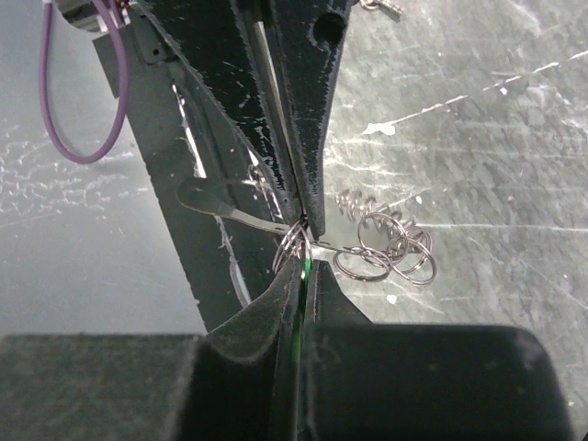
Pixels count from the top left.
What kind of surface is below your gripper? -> A scratched grey surface
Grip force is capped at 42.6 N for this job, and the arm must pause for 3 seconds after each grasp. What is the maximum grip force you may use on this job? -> My grip force is capped at 42.6 N.
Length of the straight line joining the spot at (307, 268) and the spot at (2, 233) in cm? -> 44
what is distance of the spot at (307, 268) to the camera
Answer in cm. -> 13
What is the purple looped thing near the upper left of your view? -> A purple cable or cord
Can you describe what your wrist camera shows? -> Dark gripper jaws reach in from the bottom toward a tangle of thin metal rings and coils, which meets the tip of a worn black tool coming from the top, above a scratched grey surface.
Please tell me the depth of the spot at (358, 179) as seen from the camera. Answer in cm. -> 41
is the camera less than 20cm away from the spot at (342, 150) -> Nope.
